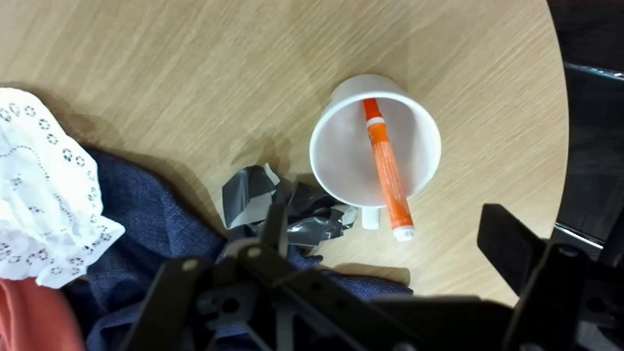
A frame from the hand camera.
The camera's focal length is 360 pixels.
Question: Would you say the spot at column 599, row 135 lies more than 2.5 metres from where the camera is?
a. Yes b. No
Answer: b.

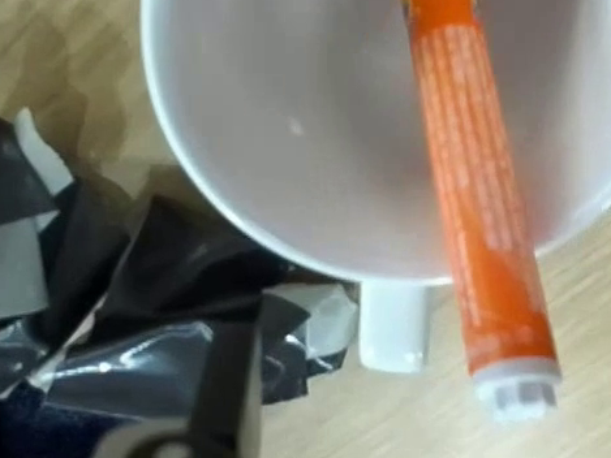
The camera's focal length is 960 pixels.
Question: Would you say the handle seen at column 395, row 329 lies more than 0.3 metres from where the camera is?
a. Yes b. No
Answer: b.

